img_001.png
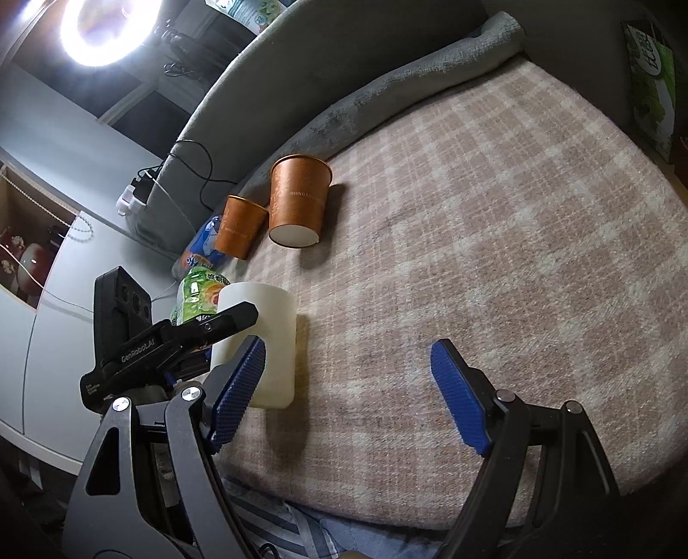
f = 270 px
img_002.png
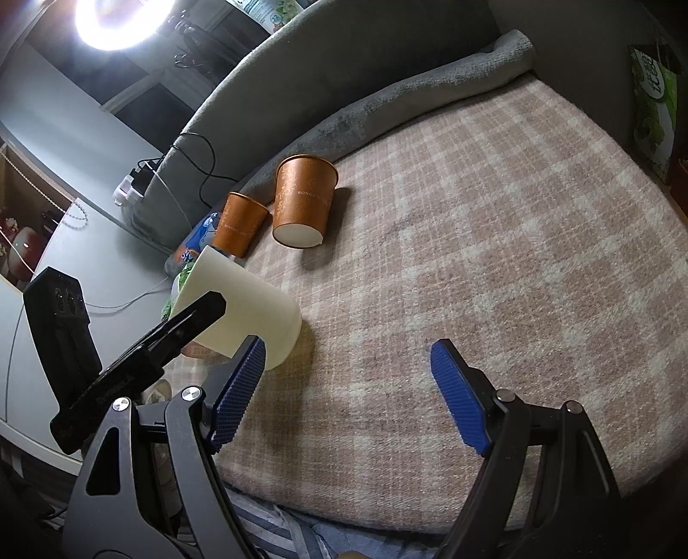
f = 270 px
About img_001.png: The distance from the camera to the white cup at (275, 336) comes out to 7.9 inches.
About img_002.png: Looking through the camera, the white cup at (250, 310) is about 7.1 inches away.
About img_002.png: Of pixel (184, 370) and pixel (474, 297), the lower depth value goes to pixel (474, 297).
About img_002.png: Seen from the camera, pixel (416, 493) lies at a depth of 4.4 inches.
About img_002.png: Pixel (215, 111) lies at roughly 12.5 inches from the camera.
